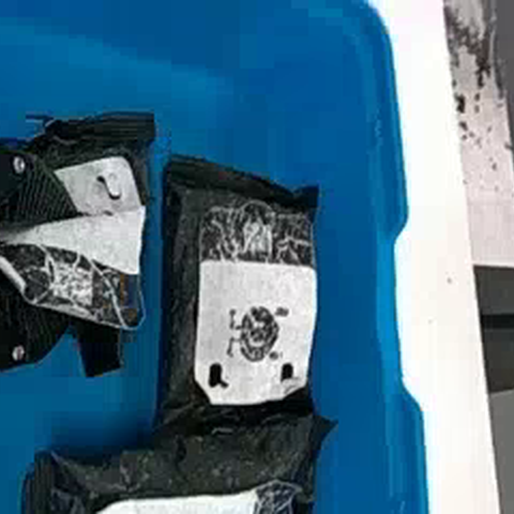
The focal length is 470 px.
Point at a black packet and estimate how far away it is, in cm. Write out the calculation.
Pixel: (215, 470)
Opposite edges: (35, 463), (313, 463)
Span in pixels = 313 − 35 = 278 px
Physical span ≈ 12.2 cm
Depth = focal length × physical span / span in pixels = 470 × 12.2 / 278 = 20.6 cm
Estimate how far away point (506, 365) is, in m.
1.700
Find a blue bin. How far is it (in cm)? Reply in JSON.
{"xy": [260, 76], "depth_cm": 26.2}
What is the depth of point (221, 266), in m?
0.208
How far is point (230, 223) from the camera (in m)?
0.210
